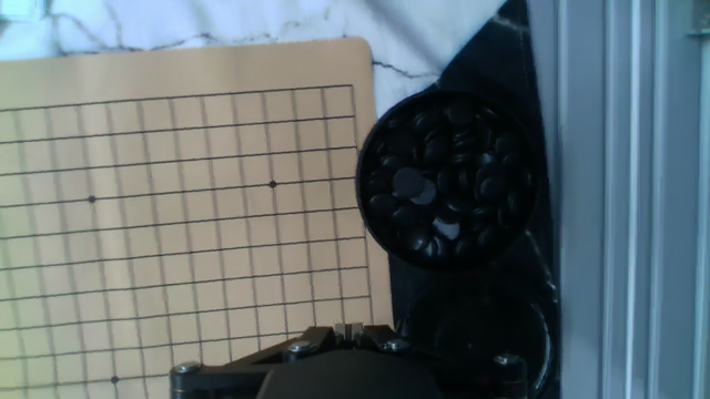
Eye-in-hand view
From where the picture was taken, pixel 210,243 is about 39 cm away.
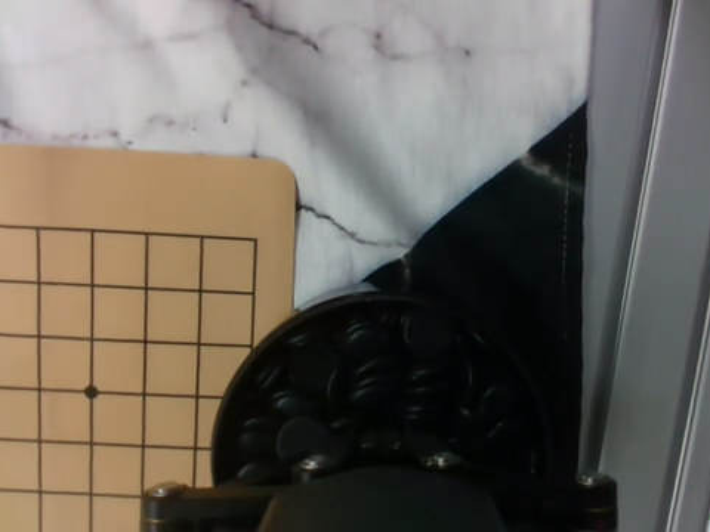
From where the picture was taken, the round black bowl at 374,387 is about 26 cm away.
